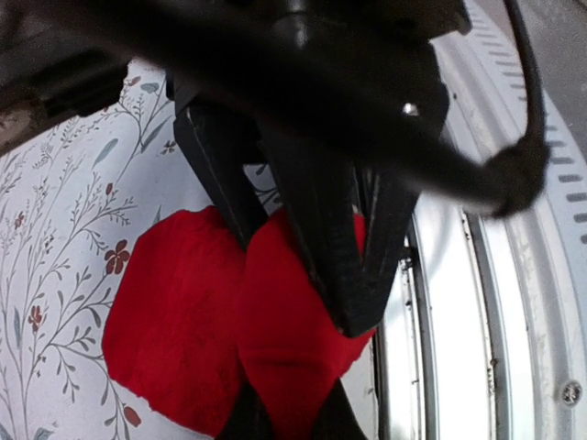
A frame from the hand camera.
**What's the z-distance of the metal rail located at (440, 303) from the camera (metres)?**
0.106 m.

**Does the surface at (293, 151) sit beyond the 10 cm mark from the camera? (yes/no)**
No.

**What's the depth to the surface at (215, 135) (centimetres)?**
9.8 cm.

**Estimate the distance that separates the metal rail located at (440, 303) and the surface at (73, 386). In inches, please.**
6.8 in.

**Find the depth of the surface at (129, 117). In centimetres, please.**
19.2 cm.

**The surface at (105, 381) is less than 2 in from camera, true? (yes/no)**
No.

